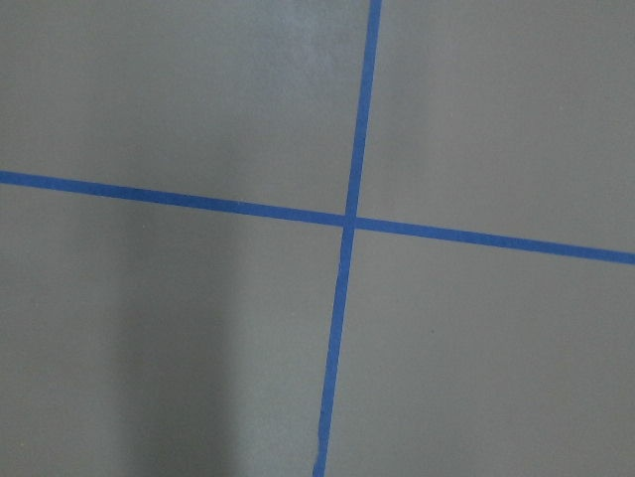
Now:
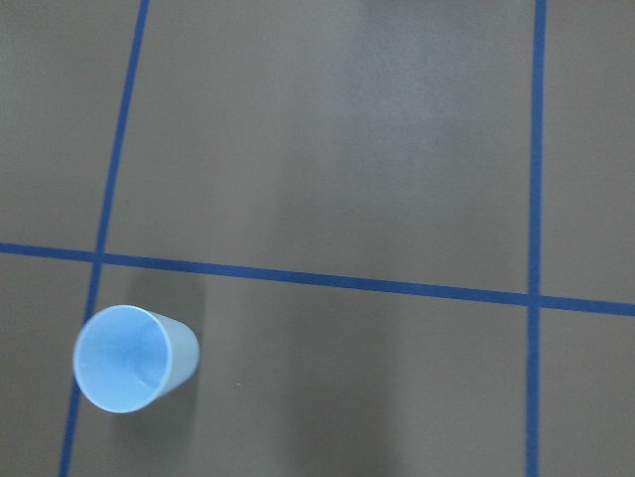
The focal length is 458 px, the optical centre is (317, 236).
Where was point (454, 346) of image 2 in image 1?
[269, 264]
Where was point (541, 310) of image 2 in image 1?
[355, 231]
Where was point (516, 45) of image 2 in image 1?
out of view
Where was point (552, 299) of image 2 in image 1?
[365, 221]
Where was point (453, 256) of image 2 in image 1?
[275, 174]
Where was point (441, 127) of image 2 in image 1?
[273, 32]
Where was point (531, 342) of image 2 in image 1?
[343, 262]
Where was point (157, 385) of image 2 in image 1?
out of view
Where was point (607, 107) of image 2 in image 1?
[440, 31]
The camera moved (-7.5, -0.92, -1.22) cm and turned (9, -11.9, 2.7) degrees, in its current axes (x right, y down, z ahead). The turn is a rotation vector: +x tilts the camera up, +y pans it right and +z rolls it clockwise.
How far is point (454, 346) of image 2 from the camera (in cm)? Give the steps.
Same point in image 1: (269, 264)
Lens distortion: small
Without the rotation = (269, 264) rotated by (-9, 11.9, -2.7) degrees = (368, 338)
Parallax in x = 368 - 454 = -86 px
Pixels from centre = 368 - 317 = 51 px
Depth = (focal length × move right - pixels from centre × move ahead) / parallax = (458 × (-7.5) - 51 × (-1.22)) / (-86) = (-3435 - (-62.22)) / (-86) = -3372.78 / (-86) = 39.2 cm
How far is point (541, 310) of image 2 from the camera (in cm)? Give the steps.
Same point in image 1: (355, 231)
Lens distortion: small
Without the rotation = (355, 231) rotated by (-9, 11.9, -2.7) degrees = (456, 301)
Parallax in x = 456 - 541 = -85 px
Pixels from centre = 456 - 317 = 139 px
Depth = (focal length × move right - pixels from centre × move ahead) / parallax = (458 × (-7.5) - 139 × (-1.22)) / (-85) = (-3435 - (-169.58)) / (-85) = -3265.42 / (-85) = 38.4 cm
